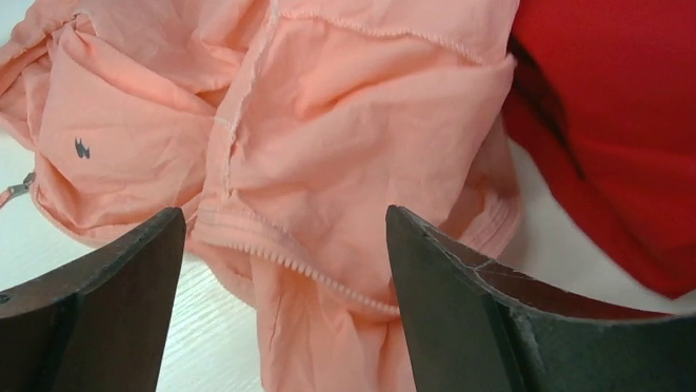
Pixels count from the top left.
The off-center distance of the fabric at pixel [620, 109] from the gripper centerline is 17.3 cm right.
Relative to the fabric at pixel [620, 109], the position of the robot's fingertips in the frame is lower.
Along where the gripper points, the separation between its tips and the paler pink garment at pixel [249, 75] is 12.7 cm.
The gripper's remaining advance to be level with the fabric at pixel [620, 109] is 8.7 cm.
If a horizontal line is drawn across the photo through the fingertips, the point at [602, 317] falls below it.
